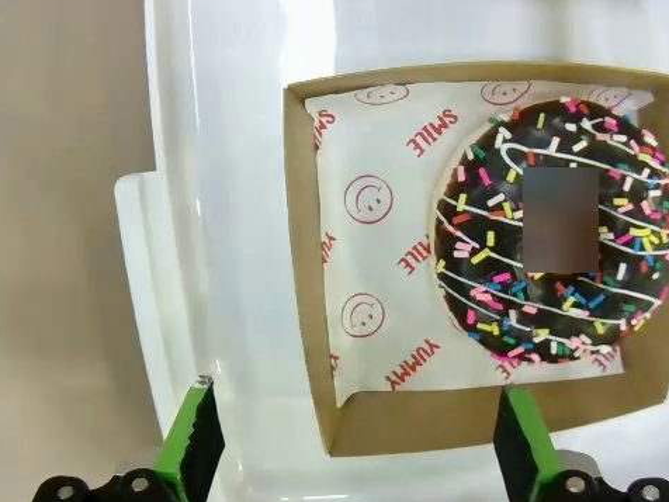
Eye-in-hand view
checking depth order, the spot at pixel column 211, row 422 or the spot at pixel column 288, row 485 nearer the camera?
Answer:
The spot at pixel column 211, row 422.
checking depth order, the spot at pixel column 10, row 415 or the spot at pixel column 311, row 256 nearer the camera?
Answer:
The spot at pixel column 311, row 256.
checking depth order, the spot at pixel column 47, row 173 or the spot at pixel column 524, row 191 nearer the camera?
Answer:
The spot at pixel column 524, row 191.
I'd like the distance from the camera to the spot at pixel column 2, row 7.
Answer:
172 millimeters.
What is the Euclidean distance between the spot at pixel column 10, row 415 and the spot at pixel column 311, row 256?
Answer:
188 millimeters.
